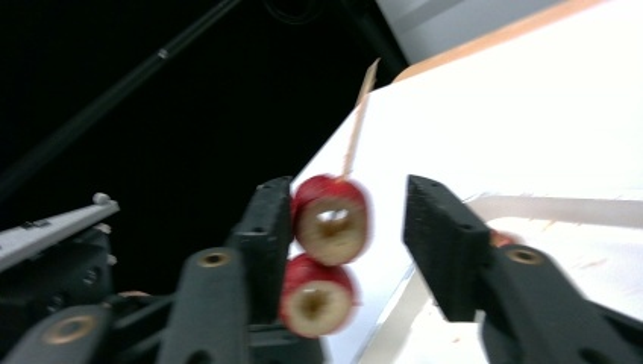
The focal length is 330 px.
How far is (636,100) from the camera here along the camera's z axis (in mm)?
197

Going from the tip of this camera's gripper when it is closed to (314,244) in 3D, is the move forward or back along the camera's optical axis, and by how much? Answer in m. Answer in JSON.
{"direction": "back", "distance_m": 0.025}

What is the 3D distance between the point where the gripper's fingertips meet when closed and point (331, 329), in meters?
0.048

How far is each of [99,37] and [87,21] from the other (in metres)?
0.052

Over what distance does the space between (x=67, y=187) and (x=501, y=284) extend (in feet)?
4.214

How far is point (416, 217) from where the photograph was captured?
0.089m

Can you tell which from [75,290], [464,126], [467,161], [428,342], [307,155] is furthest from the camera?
[307,155]

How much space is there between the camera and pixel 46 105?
99.7 cm

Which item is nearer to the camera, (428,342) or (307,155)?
(428,342)

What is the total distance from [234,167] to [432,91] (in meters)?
1.032

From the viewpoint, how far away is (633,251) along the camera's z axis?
5.51 inches

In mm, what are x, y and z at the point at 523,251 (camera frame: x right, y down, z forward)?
(43, 15, 69)

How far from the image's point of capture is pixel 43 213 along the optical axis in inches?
39.68

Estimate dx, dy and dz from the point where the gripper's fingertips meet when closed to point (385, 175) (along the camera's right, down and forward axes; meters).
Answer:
(0.058, -0.013, 0.229)

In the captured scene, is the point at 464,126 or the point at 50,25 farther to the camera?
the point at 50,25

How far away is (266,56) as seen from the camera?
54.30 inches

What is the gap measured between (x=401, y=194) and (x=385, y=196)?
0.76 inches

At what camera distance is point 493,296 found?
0.062 meters

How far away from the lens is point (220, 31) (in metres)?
1.274

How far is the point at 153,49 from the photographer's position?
1.147 metres

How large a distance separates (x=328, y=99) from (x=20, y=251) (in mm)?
1481

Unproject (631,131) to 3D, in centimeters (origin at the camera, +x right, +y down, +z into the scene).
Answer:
(17.5, -2.8, 18.5)

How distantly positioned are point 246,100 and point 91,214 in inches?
49.35

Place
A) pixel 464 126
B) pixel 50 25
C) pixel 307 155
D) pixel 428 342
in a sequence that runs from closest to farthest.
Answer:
pixel 428 342 → pixel 464 126 → pixel 50 25 → pixel 307 155

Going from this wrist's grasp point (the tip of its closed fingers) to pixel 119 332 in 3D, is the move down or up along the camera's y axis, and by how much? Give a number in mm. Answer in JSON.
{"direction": "down", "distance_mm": 19}

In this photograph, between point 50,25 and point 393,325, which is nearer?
point 393,325

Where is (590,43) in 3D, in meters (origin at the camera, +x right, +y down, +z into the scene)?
(0.219, -0.113, 0.266)
